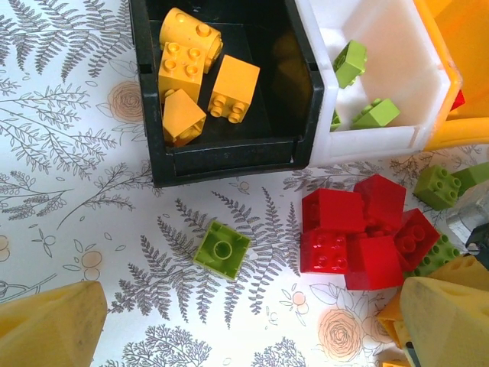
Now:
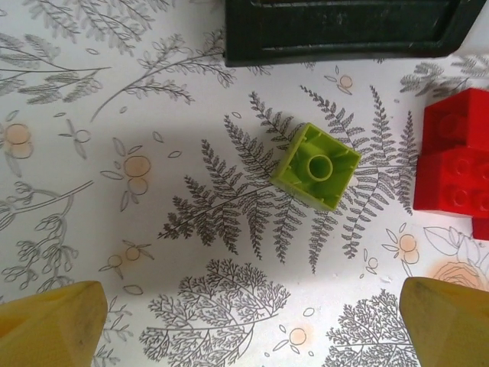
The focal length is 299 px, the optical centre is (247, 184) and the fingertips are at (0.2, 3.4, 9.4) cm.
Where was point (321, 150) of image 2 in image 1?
[223, 237]
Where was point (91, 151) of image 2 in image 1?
[56, 251]
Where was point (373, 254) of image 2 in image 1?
[273, 310]
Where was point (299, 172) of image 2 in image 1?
[210, 254]
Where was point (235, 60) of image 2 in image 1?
[160, 184]
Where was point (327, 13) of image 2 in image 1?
[217, 153]
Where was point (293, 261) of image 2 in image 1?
[212, 321]
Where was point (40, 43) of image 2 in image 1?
[21, 176]
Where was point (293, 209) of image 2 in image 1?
[210, 281]
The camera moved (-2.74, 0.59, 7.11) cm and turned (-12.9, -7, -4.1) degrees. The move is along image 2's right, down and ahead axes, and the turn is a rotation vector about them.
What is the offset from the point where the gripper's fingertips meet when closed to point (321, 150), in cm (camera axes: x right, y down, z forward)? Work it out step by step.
Match in image 1: (223, 237)
Lens distortion: small
With the camera's turn undone = (223, 237) rotated by (12.9, 7, 4.1) degrees = (259, 169)
Disparity in x = 259 - 321 = -62 px
Pixels from centre = 259 - 247 = 12 px
Depth = (focal length · move right - pixels from centre · move ahead) / disparity = (299 · (-2.74) - 12 · 7.11) / (-62) = (-819.26 - 85.32) / (-62) = -904.58 / (-62) = 14.6 cm
Right of the camera = (x - centre x) · depth / focal length = (321 - 247) · 14.6 / 299 = 3.6 cm
Down from the camera = (y - centre y) · depth / focal length = (150 - 184) · 14.6 / 299 = -1.7 cm
Offset = (right, down, depth) - fingertips = (3.6, -1.7, 14.6) - (0.2, 3.4, 9.4) = (3.4, -5.1, 5.2) cm
Between the fingers? no
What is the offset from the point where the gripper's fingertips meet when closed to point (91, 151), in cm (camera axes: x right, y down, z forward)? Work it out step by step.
Match in image 1: (56, 251)
Lens distortion: small
With the camera's turn undone = (56, 251) rotated by (12.9, 7, 4.1) degrees = (105, 169)
Disparity in y = 169 - 151 = 18 px
Pixels from centre = 169 - 184 = -15 px
Depth = (focal length · move down - pixels from centre · move ahead) / disparity = (299 · 0.59 - (-15) · 7.11) / 18 = (176.41 - (-106.65)) / 18 = 283.06 / 18 = 15.7 cm
Right of the camera = (x - centre x) · depth / focal length = (91 - 247) · 15.7 / 299 = -8.2 cm
Down from the camera = (y - centre y) · depth / focal length = (151 - 184) · 15.7 / 299 = -1.7 cm
Offset = (right, down, depth) - fingertips = (-8.2, -1.7, 15.7) - (0.2, 3.4, 9.4) = (-8.4, -5.1, 6.3) cm
Between the fingers? no
